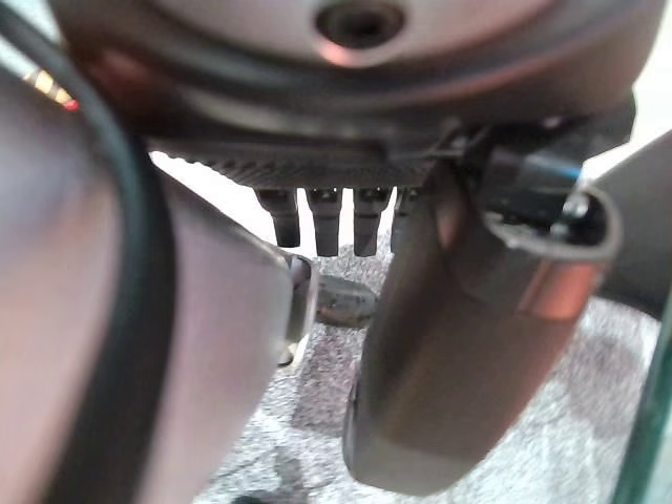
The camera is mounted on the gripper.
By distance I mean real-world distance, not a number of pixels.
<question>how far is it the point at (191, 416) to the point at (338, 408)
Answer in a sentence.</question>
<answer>The Euclidean distance from the point at (191, 416) to the point at (338, 408) measures 16.3 inches.</answer>
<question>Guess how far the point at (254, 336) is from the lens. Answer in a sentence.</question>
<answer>As far as I can tell, the point at (254, 336) is 4.1 inches from the camera.</answer>
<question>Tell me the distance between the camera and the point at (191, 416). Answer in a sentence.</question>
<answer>The camera sees the point at (191, 416) at a depth of 3.1 inches.</answer>
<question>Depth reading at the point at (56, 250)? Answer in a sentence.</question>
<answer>Seen from the camera, the point at (56, 250) lies at a depth of 2.2 inches.</answer>
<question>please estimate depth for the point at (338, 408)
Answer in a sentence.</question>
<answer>From where the picture was taken, the point at (338, 408) is about 18.0 inches away.</answer>
